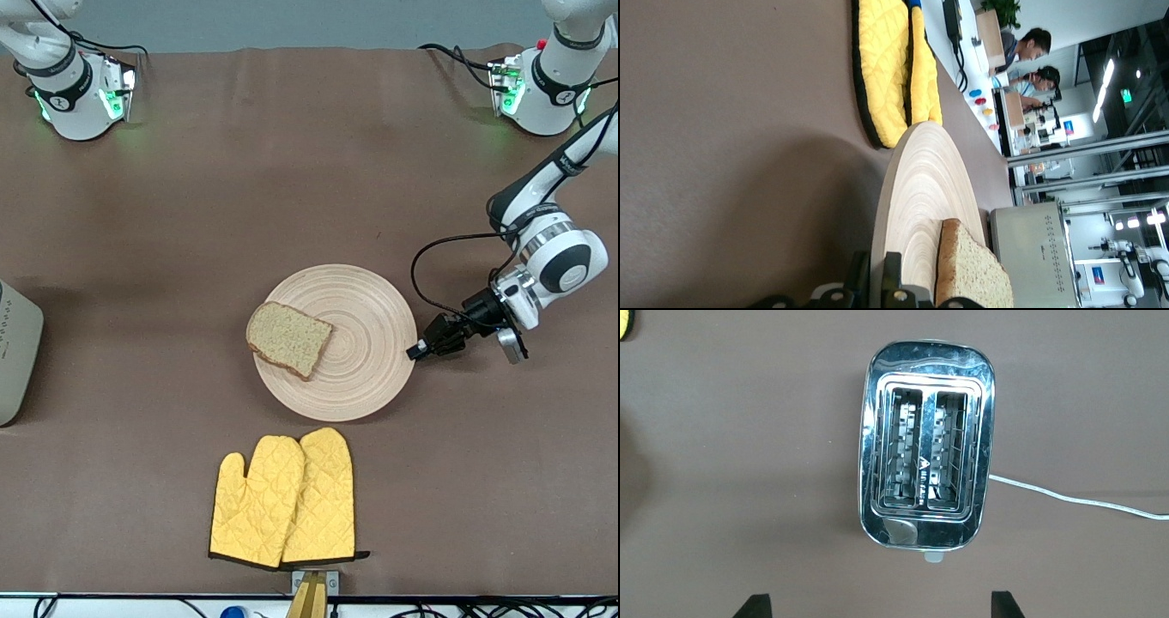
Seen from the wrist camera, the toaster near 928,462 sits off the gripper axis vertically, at 2.8 cm up.
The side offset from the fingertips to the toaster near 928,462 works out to 4.0 cm to the right.
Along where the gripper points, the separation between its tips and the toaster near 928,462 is 28.6 cm.
